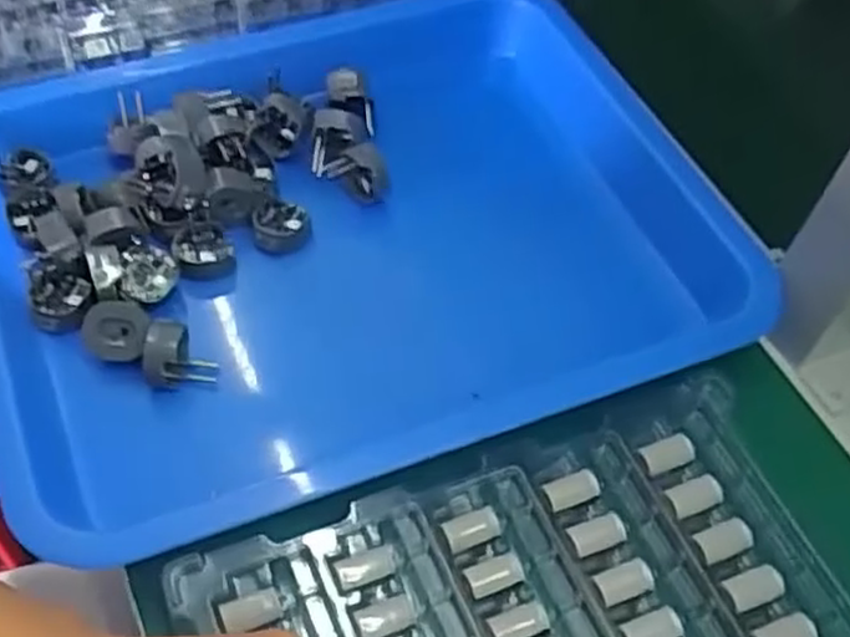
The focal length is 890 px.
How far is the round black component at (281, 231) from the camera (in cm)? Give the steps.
Endpoints: (252, 227), (311, 227)
Physical size ≈ 2.8 cm
Size in the image = 311 - 252 = 59 px
Depth = focal length * physical size / size in the image = 890 * 2.8 / 59 = 42.2 cm
